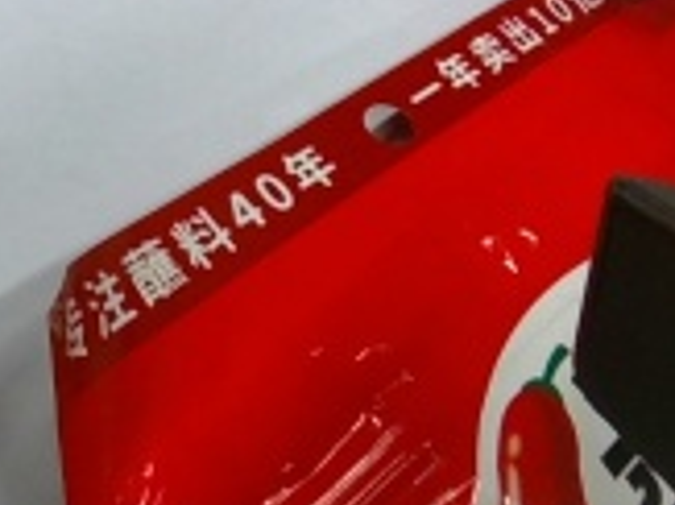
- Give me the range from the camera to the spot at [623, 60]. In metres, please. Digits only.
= 0.166
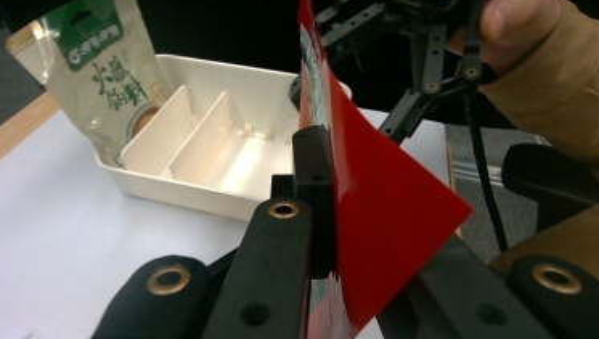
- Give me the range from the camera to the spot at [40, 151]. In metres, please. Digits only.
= 0.413
